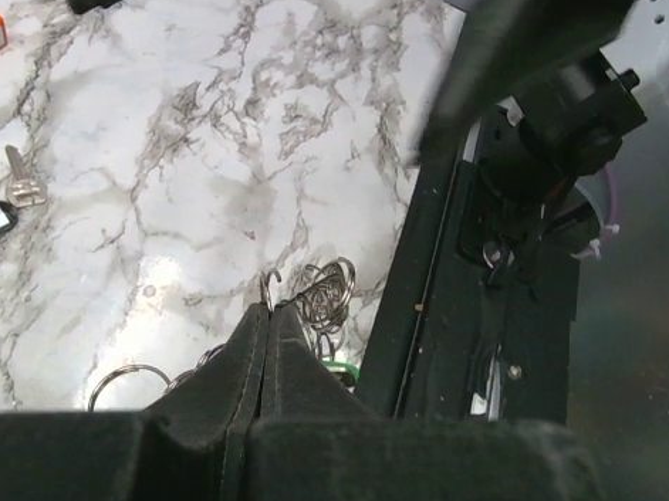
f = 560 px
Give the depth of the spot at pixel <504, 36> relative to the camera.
93 millimeters
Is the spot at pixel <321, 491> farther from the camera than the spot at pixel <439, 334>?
no
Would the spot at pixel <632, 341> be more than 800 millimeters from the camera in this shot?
no
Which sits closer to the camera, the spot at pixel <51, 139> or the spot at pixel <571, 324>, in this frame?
the spot at pixel <51, 139>
